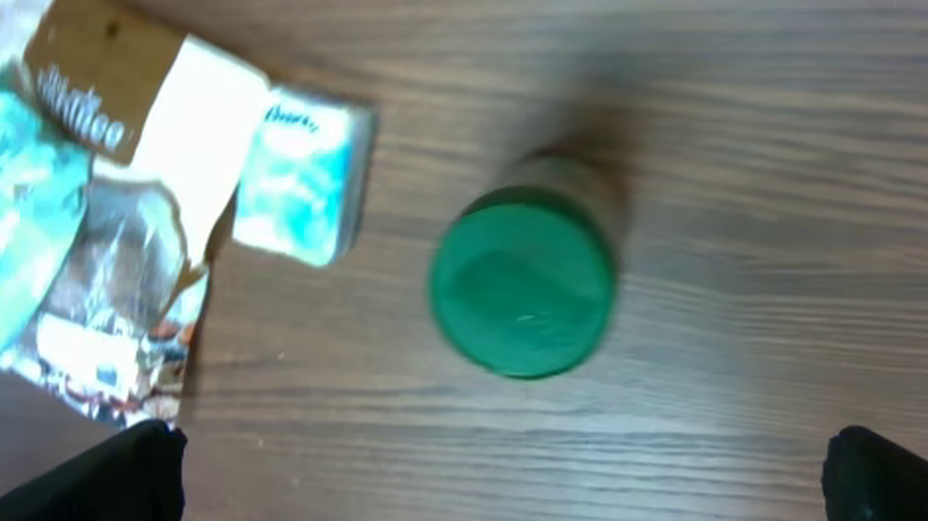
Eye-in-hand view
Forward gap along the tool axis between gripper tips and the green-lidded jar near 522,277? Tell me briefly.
Close to 4.7in.
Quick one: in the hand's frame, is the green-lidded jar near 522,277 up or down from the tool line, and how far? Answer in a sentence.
Go 1.4in down.
